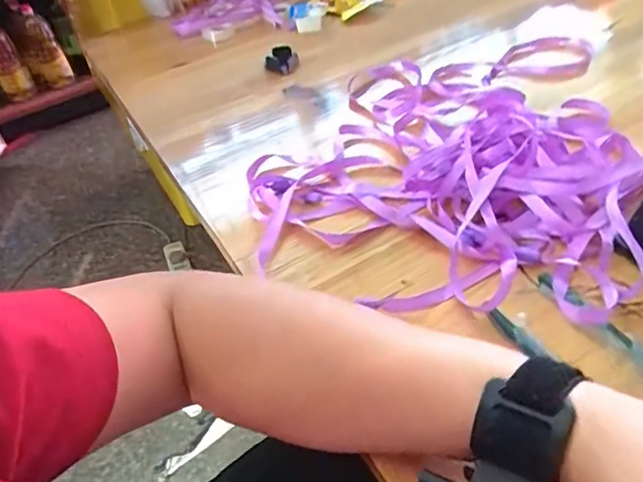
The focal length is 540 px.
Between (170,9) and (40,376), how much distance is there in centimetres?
71.3

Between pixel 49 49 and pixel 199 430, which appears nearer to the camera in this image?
pixel 199 430

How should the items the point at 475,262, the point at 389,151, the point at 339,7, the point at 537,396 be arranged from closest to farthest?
the point at 537,396
the point at 475,262
the point at 389,151
the point at 339,7

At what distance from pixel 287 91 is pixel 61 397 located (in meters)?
0.44

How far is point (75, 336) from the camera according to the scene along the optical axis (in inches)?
9.82

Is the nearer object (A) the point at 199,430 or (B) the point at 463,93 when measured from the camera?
(B) the point at 463,93

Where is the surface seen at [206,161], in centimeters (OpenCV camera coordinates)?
(-13.5, -9.2, 62.5)

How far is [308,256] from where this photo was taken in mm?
404

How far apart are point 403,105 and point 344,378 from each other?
1.057 feet

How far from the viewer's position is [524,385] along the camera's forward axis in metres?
0.22

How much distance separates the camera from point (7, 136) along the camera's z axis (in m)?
2.31

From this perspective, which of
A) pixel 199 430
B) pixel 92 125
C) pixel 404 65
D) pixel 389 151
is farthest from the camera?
pixel 92 125

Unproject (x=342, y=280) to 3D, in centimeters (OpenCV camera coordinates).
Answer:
(1.5, 2.8, 38.3)

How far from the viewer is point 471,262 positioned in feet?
1.24

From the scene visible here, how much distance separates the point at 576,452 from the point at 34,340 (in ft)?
0.74

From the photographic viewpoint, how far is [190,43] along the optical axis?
729 mm

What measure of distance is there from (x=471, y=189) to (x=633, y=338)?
15.0 cm

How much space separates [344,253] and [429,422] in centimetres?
17.4

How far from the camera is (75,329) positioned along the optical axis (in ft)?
0.82

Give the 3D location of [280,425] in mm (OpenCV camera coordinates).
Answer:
(-22, 98, 284)

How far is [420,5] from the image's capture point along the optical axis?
72.4cm

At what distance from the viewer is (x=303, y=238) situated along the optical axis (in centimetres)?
41.6

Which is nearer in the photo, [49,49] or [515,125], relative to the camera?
[515,125]
